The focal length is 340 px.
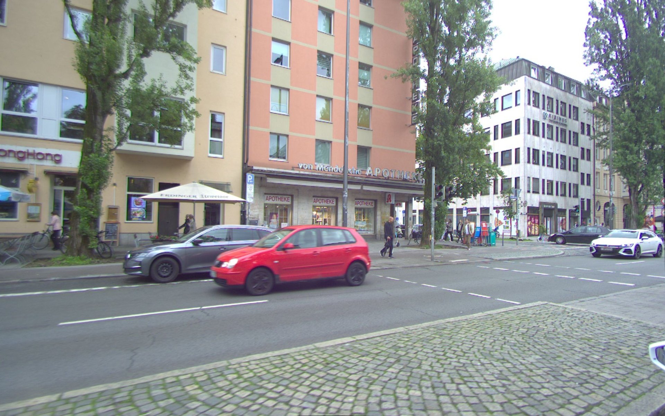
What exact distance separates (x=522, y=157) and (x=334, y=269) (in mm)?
38943

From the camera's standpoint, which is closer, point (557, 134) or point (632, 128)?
point (632, 128)

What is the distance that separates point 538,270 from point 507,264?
1765 mm

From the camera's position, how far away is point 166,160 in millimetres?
18387

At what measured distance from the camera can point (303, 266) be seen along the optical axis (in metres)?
7.68

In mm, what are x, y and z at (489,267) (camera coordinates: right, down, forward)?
(5185, 1847, 11451)

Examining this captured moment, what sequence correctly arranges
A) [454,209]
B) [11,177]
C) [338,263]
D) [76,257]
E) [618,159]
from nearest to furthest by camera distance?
[338,263]
[76,257]
[11,177]
[618,159]
[454,209]

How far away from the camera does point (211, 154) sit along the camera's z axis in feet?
64.3

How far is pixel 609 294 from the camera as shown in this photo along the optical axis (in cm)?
714

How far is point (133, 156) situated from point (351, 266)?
14814 mm

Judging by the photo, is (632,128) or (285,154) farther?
(632,128)

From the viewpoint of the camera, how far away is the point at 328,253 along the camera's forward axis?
7.99 m

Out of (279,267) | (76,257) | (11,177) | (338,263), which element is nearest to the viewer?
(279,267)

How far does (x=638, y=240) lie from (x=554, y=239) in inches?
392

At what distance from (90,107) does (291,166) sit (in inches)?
399

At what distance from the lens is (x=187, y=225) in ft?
58.3

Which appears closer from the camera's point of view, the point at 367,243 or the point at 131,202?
the point at 367,243

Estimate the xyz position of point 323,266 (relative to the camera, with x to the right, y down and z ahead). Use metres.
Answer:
(-0.27, 1.25, 7.96)

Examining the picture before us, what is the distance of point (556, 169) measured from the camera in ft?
142

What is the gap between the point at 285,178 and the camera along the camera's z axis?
20321 mm

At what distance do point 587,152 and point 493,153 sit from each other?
15.5m

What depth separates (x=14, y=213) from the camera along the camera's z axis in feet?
50.2

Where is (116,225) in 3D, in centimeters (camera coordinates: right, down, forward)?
(-1103, 74, 1721)
